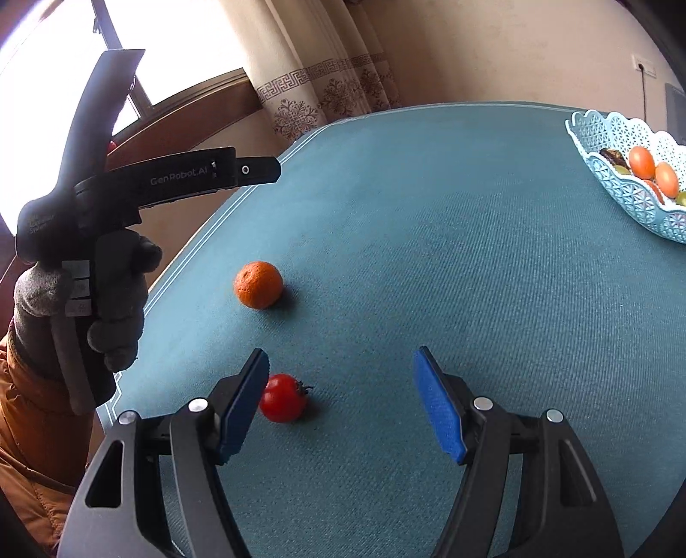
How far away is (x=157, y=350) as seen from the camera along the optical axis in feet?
0.763

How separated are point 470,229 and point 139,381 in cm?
35.5

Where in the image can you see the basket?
(622, 189)

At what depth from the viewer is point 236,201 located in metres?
0.405

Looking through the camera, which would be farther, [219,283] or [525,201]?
[219,283]

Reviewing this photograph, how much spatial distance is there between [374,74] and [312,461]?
1265 mm

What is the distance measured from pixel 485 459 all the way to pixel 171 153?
701mm

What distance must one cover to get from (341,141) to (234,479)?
47.8 cm

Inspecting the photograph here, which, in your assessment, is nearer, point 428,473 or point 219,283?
point 428,473

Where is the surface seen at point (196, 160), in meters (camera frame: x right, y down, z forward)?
(-0.069, -0.059, 0.103)

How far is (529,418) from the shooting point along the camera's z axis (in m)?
0.064

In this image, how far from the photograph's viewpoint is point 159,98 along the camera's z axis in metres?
0.462

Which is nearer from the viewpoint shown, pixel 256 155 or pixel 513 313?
pixel 513 313

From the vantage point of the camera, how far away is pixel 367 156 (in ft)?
1.102

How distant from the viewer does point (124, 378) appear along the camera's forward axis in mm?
229

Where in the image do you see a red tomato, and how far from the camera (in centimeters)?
[283, 398], 13.2 centimeters

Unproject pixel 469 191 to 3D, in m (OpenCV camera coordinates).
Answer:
(0.119, -0.085, 0.213)

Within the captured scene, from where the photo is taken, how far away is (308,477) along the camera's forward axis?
113mm

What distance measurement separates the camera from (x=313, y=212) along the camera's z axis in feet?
0.929
